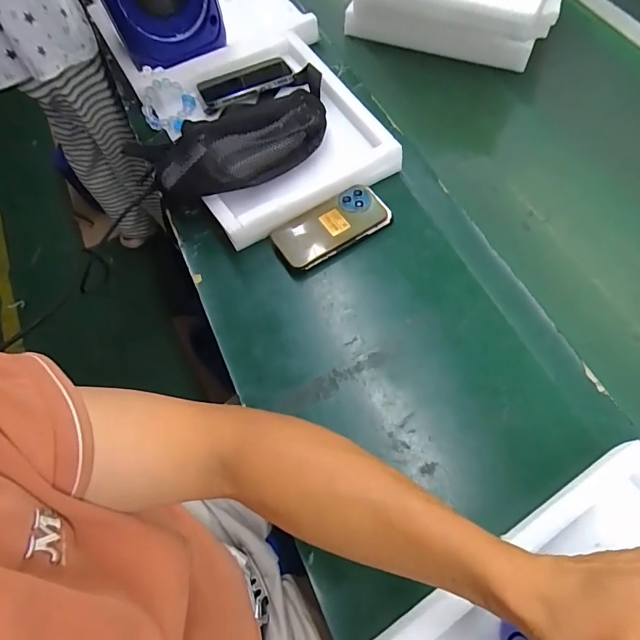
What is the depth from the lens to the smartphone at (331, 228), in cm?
57.8
